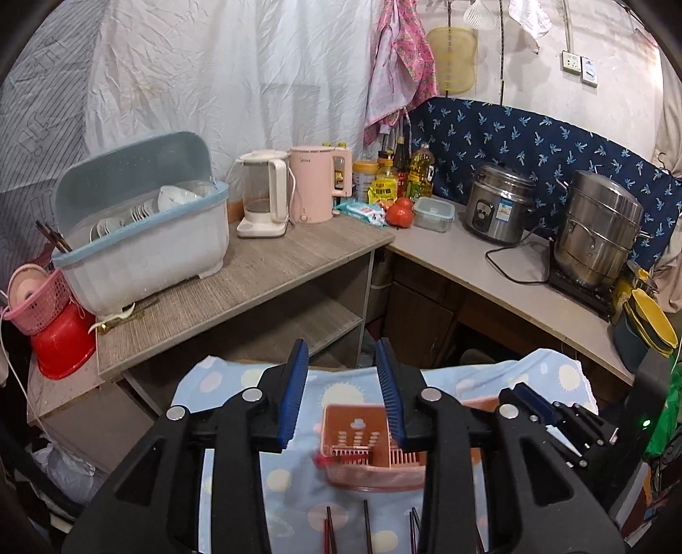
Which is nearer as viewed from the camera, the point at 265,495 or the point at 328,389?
the point at 265,495

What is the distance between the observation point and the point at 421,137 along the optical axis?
3.736ft

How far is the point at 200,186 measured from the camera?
1.781 feet

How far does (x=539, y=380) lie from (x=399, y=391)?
47.0 centimetres

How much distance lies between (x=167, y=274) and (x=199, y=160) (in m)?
0.277

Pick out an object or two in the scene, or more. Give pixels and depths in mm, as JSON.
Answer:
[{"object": "pink holder", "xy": [366, 447], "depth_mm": 284}, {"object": "counter", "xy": [460, 255], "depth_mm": 732}, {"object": "tomato", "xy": [400, 211], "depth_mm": 850}, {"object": "blue leaf-print cloth", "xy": [533, 140], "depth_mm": 742}, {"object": "lidded box", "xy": [432, 213], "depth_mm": 834}, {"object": "rice cooker", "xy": [496, 202], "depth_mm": 735}]

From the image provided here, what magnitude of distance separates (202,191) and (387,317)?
2.727 ft

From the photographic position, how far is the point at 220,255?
0.528 meters

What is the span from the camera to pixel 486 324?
69.7 cm

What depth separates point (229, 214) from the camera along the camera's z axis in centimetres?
76.8

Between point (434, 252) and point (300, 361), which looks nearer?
point (300, 361)

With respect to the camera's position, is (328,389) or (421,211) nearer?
(328,389)

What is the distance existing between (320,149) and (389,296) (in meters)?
0.608

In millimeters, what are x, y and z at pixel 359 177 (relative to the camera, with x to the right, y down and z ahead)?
(69, -375, 942)

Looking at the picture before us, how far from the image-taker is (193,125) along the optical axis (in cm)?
54.4

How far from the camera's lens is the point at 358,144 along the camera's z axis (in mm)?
1017

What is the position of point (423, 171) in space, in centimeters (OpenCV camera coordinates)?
(33.3, -42.3, 96.4)

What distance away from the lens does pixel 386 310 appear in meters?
1.069
